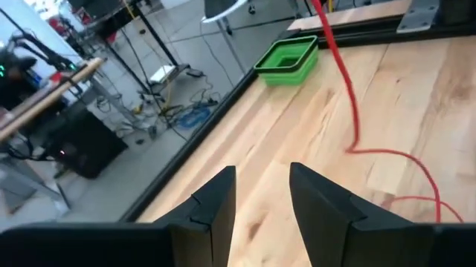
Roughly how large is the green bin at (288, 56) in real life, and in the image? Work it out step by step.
Actual size ≈ 12.8 cm
Edges: (259, 60), (317, 60)
Size in pixels = 317 - 259 = 58 px
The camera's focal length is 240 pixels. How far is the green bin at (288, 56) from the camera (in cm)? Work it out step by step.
Distance = focal length * actual size / size in pixels = 240 * 12.8 / 58 = 53.0 cm
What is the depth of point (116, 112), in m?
2.65
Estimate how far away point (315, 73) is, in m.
0.51
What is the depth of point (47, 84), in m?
2.20
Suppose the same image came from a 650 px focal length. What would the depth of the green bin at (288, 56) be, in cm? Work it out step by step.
Distance = focal length * actual size / size in pixels = 650 * 12.8 / 58 = 143.4 cm
